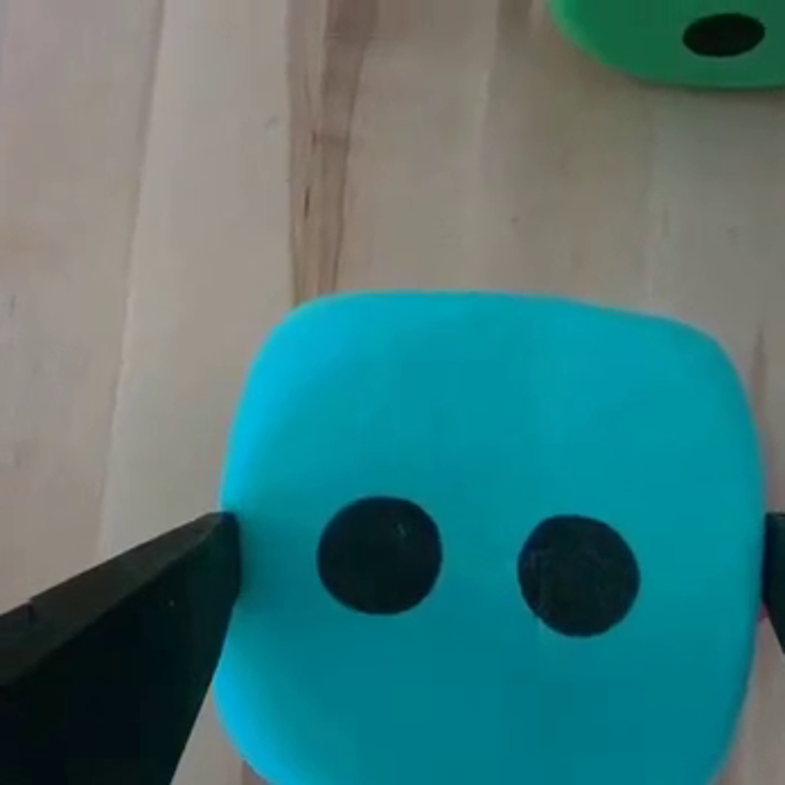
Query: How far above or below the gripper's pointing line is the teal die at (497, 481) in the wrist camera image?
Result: 0.010m up
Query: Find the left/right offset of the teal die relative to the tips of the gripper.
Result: 0.001m to the left
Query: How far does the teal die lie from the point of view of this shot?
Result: about 0.106m
